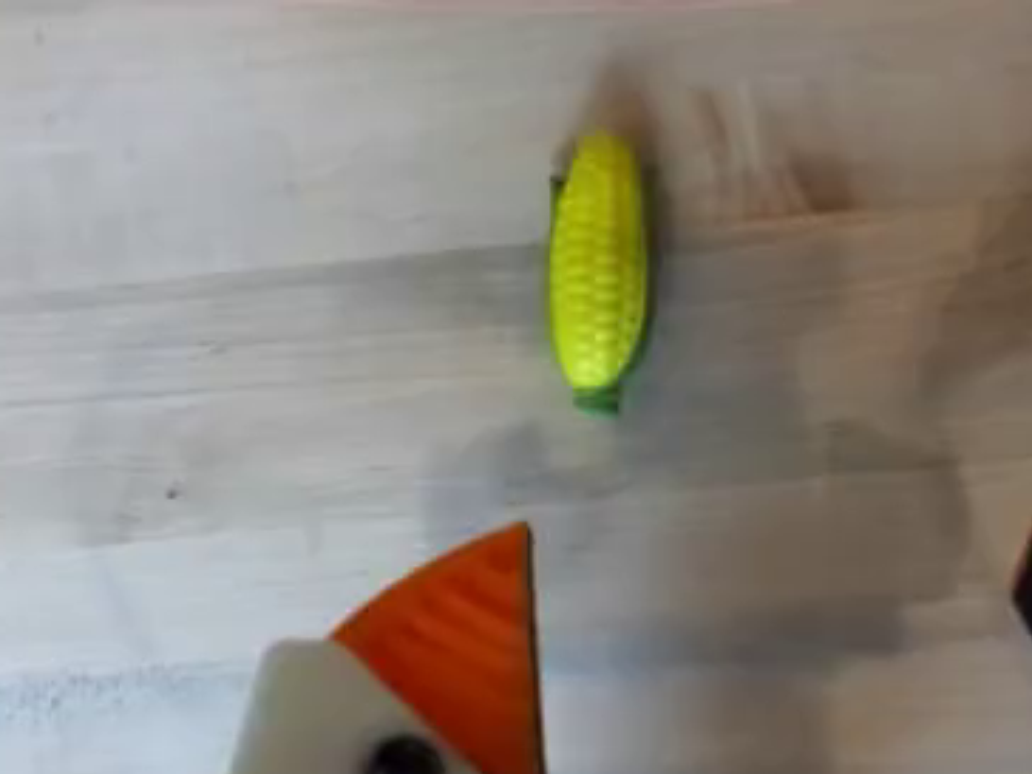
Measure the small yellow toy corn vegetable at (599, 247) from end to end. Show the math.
Real size: about 8.9 cm
Endpoints: (599, 134), (599, 412)
Size in the image = 412 - 134 = 278 px
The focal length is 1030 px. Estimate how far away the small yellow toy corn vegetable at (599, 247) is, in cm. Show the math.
Distance from the camera = focal length * real size / size in the image = 1030 * 8.9 / 278 = 33.0 cm
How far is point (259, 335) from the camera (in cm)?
36.2
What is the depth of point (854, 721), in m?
0.38
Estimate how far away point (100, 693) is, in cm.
38.2
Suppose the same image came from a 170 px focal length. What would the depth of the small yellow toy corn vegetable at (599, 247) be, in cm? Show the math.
Distance from the camera = focal length * real size / size in the image = 170 * 8.9 / 278 = 5.4 cm
